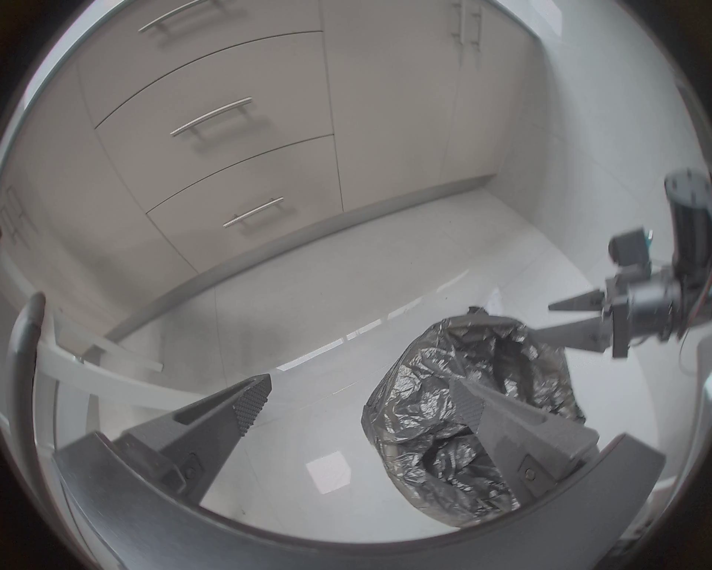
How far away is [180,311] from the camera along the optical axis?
20.35 inches

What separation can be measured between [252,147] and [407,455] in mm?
531

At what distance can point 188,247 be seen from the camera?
0.383 meters

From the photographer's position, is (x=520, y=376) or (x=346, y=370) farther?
(x=346, y=370)

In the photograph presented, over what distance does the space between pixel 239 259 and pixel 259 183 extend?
0.273 m

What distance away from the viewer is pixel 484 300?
0.484 m

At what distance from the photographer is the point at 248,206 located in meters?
0.401

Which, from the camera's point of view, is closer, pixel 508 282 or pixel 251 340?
pixel 251 340

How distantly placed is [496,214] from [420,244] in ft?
1.480

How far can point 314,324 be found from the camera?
1.562ft

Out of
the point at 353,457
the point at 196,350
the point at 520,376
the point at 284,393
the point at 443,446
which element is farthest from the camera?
the point at 196,350

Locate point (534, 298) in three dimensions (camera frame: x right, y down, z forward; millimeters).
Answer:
(561, 45, 470)

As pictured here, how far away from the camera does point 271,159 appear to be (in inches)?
13.63

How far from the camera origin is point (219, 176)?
316 mm

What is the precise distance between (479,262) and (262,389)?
0.665 m

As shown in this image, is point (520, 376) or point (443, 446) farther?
point (520, 376)

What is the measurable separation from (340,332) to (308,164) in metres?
0.407

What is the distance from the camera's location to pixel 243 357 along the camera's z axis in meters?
0.431

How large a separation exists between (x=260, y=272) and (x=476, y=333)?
59.9 centimetres

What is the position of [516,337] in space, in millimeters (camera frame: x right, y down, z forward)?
(192, 64, 185)

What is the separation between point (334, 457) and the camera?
30.6cm

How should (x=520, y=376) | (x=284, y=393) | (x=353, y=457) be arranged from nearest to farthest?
(x=520, y=376) < (x=353, y=457) < (x=284, y=393)

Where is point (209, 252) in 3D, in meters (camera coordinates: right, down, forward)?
(-0.387, -0.085, 0.428)
